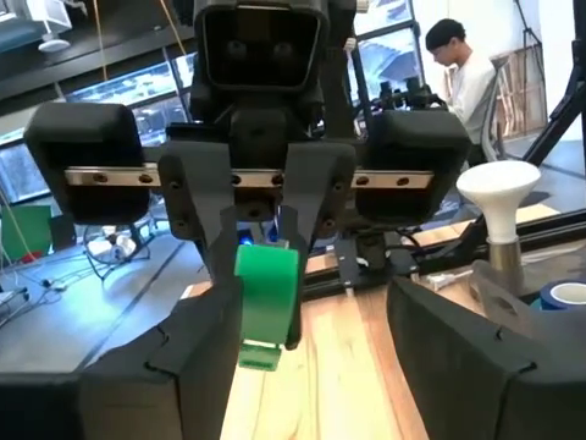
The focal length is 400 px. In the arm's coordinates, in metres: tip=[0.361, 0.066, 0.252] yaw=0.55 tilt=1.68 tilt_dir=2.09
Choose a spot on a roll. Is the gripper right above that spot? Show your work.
Roll: pixel (569, 293)
Going straight down, the gripper lands at: (317, 292)
Gap right in the picture ≈ 0.249 m
Gap up in the picture ≈ 0.287 m
Picture right, in the arm's axes = (cos(yaw), sin(yaw)) = (cos(0.55), sin(0.55)) = (0.853, 0.523)
Picture up, in the arm's axes = (-sin(yaw), cos(yaw)) = (-0.523, 0.853)
Move = gap right * picture right + gap up * picture up = 0.249 * (0.853, 0.523) + 0.287 * (-0.523, 0.853) = (0.062, 0.375) m
New position = tip + move = (0.361, 0.066) + (0.062, 0.375) = (0.423, 0.441) m
Distance to move = sqrt(0.062^2 + 0.375^2) = 0.380 m
Lined up (within 0.02 m)? 0.380 >= 0.02, so no
